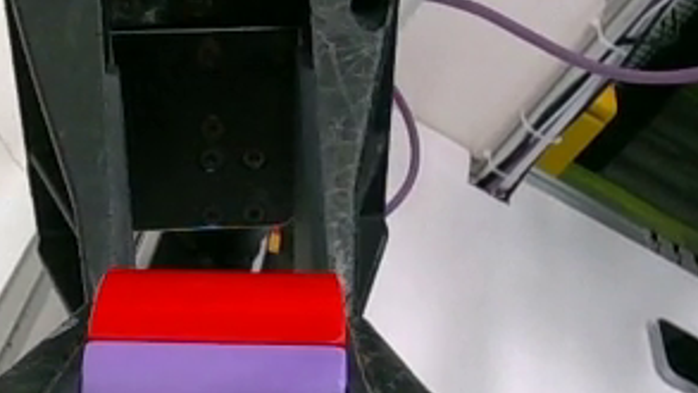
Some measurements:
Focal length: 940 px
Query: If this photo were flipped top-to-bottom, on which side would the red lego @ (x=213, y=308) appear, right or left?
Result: Left.
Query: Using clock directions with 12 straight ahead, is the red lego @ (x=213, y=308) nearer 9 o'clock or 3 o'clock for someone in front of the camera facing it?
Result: 3 o'clock.
